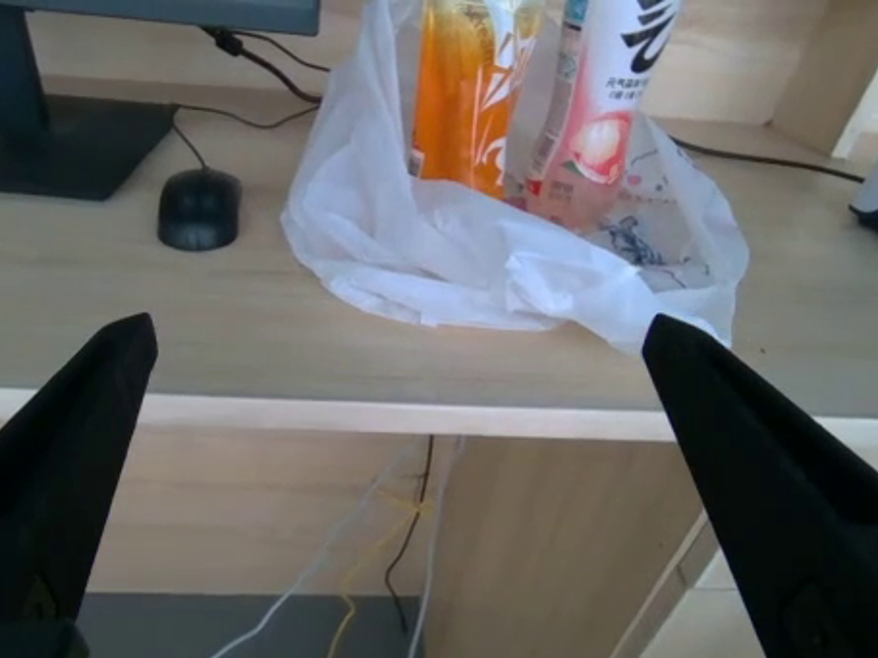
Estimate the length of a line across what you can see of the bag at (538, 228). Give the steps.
Actual size ≈ 28.6 cm
Opposite edges: (317, 117), (730, 324)
Apparent size = √((730 - 317)² + (324 - 117)²) = 462 px
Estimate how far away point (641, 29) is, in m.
0.368
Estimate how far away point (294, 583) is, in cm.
114.6
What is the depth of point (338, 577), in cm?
113.0
